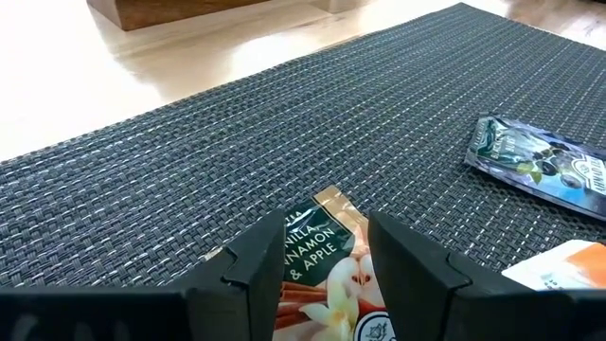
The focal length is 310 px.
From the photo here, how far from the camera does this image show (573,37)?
340 millimetres

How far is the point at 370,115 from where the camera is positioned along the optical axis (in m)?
0.203

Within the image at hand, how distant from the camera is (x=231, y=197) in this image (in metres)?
0.146

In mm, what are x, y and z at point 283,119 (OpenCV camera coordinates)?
(-14, -33, 192)

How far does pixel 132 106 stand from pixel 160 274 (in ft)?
0.378

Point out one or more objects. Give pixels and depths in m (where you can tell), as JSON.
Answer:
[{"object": "dark sachet", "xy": [535, 170], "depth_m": 0.167}, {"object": "tan vanilla-cinnamon-apple tea sachet", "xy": [322, 260]}]

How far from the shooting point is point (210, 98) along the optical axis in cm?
19.8

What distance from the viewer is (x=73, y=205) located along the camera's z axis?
135 millimetres

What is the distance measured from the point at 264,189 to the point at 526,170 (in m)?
0.143

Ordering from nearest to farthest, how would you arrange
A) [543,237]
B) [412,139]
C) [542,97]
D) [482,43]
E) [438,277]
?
[438,277]
[543,237]
[412,139]
[542,97]
[482,43]

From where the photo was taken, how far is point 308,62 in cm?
24.3

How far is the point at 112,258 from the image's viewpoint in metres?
0.121

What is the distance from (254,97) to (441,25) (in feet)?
0.804

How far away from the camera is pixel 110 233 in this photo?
0.127 meters

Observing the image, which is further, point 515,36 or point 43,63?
point 515,36

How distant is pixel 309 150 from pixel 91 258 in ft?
0.369

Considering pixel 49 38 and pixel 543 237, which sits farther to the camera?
pixel 49 38

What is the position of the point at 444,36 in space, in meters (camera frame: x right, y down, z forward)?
(0.141, -0.139, 0.308)
